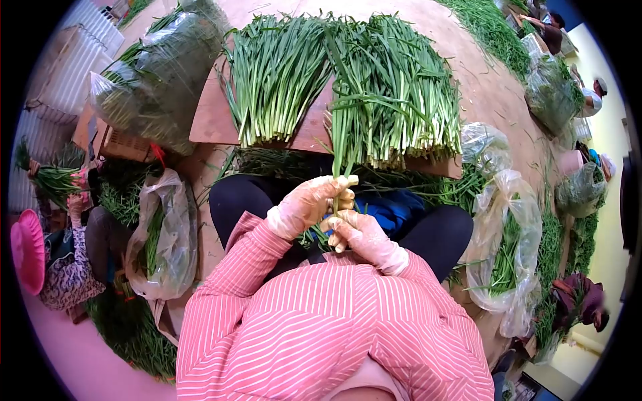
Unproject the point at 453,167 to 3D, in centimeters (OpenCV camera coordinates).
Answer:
(36.0, -10.0, 48.3)

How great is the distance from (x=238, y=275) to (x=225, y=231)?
98mm

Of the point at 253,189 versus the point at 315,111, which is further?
the point at 315,111

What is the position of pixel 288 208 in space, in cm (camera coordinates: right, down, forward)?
(-5.4, 0.8, 31.1)

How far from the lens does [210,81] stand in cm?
46.1

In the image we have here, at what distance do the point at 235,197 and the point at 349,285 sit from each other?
0.265 metres

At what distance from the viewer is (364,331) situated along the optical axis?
0.179 m

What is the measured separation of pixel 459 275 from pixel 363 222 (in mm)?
841

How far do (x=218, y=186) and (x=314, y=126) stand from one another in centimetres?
26.4

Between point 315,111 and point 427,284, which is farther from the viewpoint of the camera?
point 315,111

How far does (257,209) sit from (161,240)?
0.604m

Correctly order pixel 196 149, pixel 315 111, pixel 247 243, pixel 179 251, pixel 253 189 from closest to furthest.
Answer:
pixel 247 243 → pixel 253 189 → pixel 315 111 → pixel 179 251 → pixel 196 149

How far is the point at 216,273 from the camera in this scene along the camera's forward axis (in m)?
0.290

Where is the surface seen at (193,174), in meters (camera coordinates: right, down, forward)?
(-0.607, -0.134, 0.812)

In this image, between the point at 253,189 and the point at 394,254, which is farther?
the point at 253,189

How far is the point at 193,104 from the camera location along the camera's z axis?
0.586 metres

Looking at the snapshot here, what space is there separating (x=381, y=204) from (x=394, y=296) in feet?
1.056

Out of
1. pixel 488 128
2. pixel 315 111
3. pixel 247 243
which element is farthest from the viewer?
pixel 488 128

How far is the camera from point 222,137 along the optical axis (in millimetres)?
465

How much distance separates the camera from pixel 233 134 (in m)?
0.465

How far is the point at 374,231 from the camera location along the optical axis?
325 millimetres

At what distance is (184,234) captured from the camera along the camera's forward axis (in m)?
0.715

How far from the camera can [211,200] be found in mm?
351
